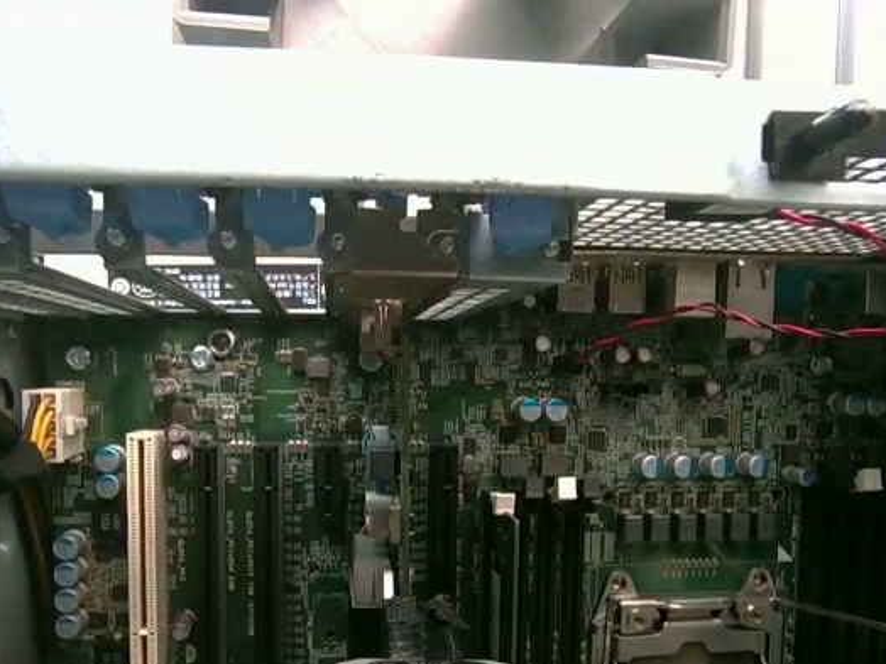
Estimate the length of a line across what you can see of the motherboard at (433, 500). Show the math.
Physical size ≈ 27.3 cm
Opposite edges: (53, 496), (798, 504)
Size in pixels = √((798 - 53)² + (504 - 496)²) = 745 px
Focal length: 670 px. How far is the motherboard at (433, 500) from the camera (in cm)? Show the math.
Depth = focal length × physical size / size in pixels = 670 × 27.3 / 745 = 24.6 cm
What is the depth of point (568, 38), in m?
0.249
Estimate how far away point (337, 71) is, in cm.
8.3
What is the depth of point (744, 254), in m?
0.210
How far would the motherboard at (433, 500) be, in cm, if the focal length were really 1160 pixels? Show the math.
Depth = focal length × physical size / size in pixels = 1160 × 27.3 / 745 = 42.5 cm
